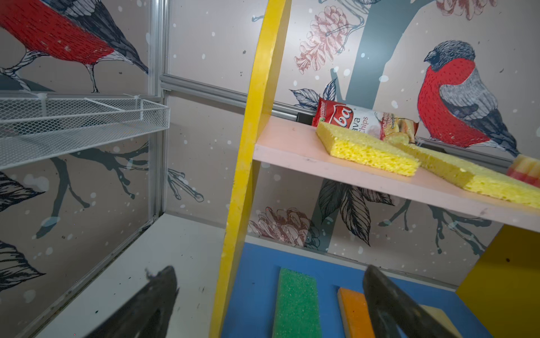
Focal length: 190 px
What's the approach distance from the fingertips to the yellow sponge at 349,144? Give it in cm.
9.3 centimetres.

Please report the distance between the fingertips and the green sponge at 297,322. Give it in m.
0.253 metres.

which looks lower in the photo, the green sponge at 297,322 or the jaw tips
The green sponge at 297,322.

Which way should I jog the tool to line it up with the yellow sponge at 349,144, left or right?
Right.

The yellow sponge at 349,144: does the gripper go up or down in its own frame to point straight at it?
Up.

